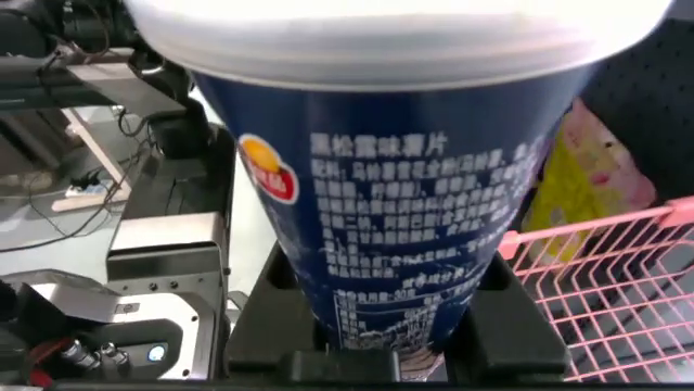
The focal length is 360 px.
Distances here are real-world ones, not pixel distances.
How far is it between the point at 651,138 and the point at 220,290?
507 millimetres

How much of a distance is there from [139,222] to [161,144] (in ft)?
0.40

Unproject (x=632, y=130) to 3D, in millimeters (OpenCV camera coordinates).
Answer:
(308, -69, 385)

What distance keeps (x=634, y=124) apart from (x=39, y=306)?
60.2cm

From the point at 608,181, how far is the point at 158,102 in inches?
21.18

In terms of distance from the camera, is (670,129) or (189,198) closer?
(670,129)

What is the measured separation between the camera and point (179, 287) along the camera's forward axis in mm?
435

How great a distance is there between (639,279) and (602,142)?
0.15m

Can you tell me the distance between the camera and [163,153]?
532mm

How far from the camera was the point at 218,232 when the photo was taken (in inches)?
18.22

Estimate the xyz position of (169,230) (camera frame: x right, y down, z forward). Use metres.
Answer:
(-0.229, 0.046, 0.459)

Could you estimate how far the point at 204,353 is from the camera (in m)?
0.37

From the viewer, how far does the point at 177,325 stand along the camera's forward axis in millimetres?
389

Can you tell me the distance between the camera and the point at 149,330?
15.27 inches

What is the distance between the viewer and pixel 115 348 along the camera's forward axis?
0.37m

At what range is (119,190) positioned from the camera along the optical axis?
139.8 cm

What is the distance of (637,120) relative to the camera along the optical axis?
38.0 centimetres

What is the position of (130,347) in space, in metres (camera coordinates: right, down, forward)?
(-0.233, 0.163, 0.380)

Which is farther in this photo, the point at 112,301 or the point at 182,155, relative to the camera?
the point at 182,155

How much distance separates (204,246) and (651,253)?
1.637 ft

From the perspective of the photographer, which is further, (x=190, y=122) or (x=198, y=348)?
(x=190, y=122)
